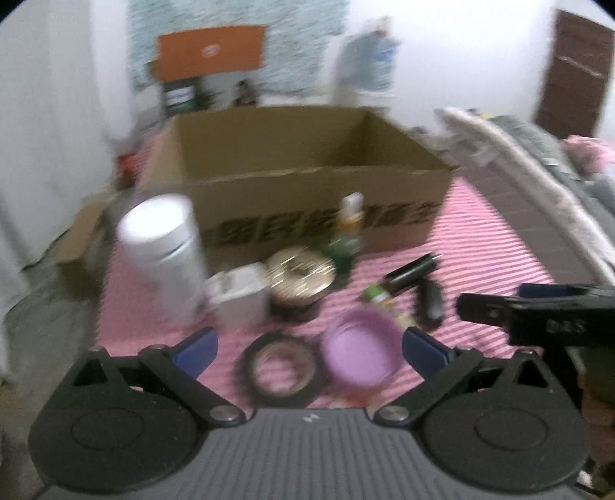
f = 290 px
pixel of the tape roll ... x=282, y=371
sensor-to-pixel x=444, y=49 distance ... 61.5 in
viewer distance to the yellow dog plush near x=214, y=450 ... yellow dog plush not visible
